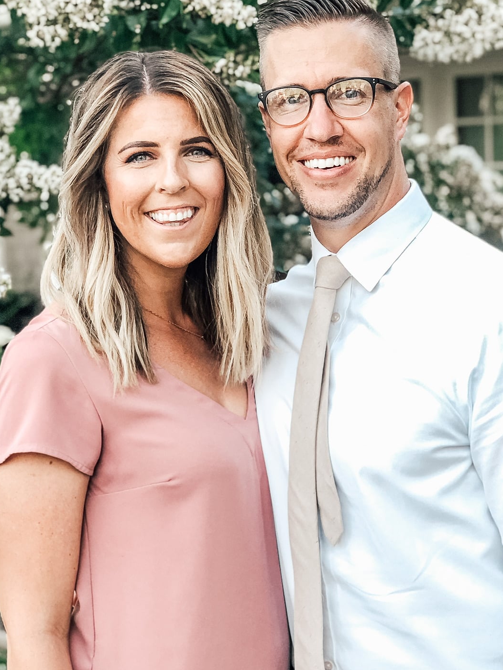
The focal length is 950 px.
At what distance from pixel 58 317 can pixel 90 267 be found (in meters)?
0.16

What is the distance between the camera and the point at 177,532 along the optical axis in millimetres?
1842

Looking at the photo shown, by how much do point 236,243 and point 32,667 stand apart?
101 centimetres

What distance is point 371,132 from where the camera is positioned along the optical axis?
2.00 metres

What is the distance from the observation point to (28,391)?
1780mm

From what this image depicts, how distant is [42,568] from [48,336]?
440 millimetres

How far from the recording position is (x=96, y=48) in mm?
2954

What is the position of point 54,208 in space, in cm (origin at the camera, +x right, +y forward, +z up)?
(-64, 313, 41)

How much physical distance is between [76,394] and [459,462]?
74 cm

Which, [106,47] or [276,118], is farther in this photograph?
[106,47]

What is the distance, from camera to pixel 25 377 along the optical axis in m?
1.79

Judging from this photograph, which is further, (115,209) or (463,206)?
(463,206)

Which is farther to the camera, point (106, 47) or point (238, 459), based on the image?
point (106, 47)

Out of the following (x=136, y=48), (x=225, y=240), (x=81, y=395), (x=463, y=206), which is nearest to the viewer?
(x=81, y=395)

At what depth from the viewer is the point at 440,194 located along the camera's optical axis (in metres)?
4.10

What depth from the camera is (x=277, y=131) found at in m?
2.06

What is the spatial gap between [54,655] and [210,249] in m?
0.98

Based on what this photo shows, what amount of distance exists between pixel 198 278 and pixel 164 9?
2.85 ft

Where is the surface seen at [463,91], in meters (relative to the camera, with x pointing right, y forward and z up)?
(1.60, 7.20, 1.84)

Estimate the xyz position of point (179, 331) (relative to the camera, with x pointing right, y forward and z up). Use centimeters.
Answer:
(-17, 218, 1)

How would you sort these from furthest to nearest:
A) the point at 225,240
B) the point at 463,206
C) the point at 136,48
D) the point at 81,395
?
the point at 463,206, the point at 136,48, the point at 225,240, the point at 81,395

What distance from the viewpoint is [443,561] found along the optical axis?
1.80 metres

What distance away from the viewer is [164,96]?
6.65ft
